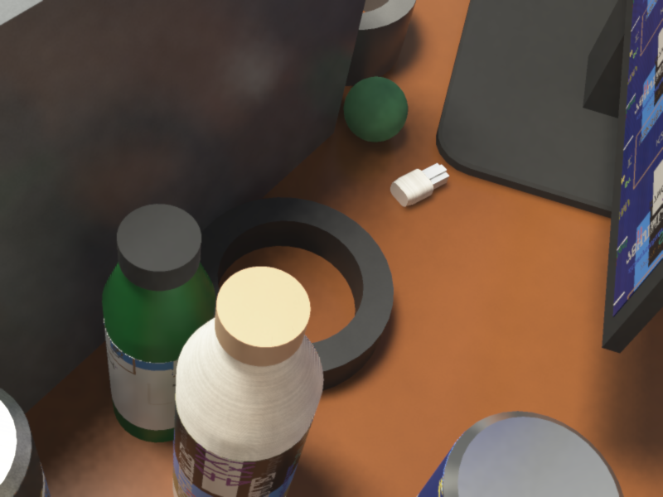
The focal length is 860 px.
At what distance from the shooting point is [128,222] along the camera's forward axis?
31.2 centimetres

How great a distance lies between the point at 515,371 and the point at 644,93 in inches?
6.23

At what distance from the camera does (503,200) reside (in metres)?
0.53

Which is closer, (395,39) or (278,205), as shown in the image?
(278,205)

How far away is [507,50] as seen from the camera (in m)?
0.60

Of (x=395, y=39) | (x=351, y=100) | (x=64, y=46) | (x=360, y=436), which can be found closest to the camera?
(x=64, y=46)

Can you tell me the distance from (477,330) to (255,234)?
133mm

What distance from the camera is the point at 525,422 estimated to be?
1.013 feet

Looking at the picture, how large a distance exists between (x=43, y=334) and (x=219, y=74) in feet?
0.45

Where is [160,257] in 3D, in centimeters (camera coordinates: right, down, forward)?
(-6.1, 0.3, 30.6)

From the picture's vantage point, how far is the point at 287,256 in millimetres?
482

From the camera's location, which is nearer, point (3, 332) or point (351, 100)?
point (3, 332)

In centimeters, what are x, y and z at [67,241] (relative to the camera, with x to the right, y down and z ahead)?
(-10.6, -0.3, 34.5)

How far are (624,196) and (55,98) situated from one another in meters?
0.25

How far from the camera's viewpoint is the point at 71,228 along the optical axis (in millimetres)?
342

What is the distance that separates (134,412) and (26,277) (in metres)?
0.08

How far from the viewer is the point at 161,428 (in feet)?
1.30

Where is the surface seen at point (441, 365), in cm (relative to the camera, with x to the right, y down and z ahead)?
(5.8, 6.2, 45.8)

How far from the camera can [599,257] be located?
1.703 feet

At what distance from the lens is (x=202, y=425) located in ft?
0.98

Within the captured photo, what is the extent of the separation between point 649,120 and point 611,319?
0.10 m

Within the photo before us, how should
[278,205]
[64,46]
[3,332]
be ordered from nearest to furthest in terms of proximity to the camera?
[64,46] < [3,332] < [278,205]
